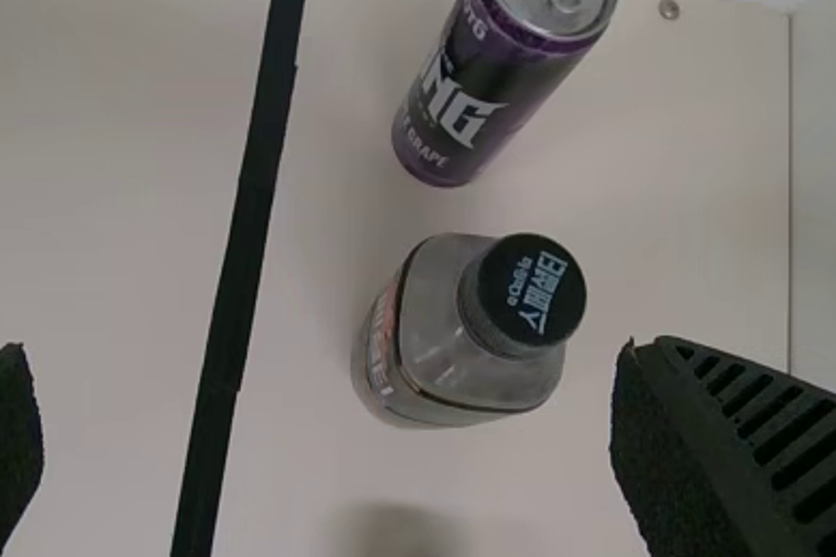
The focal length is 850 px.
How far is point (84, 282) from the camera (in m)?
0.41
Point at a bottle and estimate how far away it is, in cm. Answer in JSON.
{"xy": [473, 321], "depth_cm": 27.5}
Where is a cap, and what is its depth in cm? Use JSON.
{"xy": [521, 295], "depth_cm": 27.2}
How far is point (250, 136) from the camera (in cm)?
44.0
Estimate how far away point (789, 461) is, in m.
0.08
